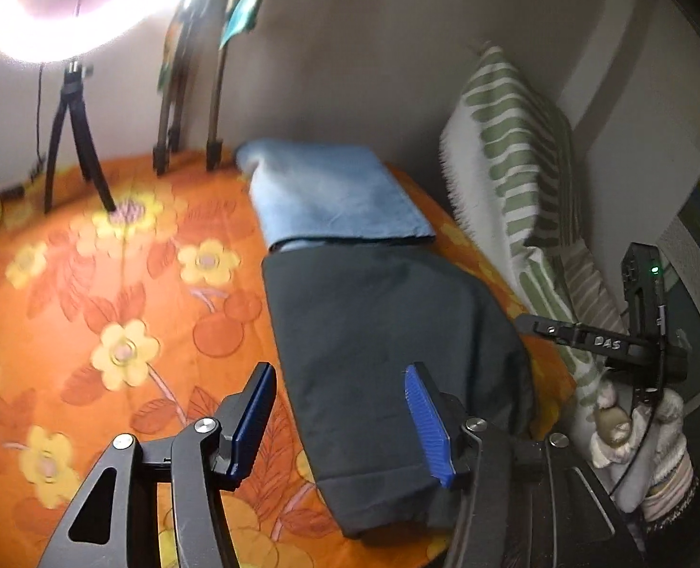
Estimate the real-world distance between pixel (362, 306) and pixel (104, 319). about 233 millimetres
nearer the camera? pixel (520, 279) or pixel (362, 306) pixel (362, 306)
how far away is the blue folded cloth at (332, 195) from the camera in this shot about 375 millimetres
